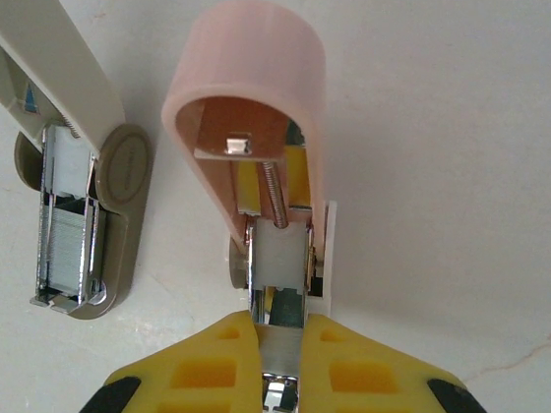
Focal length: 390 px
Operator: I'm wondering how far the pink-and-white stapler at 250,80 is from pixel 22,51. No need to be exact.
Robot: 5 cm
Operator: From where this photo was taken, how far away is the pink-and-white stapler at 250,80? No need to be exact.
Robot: 5 cm
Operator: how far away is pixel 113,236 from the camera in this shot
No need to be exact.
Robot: 12 cm
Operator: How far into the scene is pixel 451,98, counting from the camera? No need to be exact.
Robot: 11 cm
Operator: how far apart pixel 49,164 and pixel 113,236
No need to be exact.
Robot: 3 cm
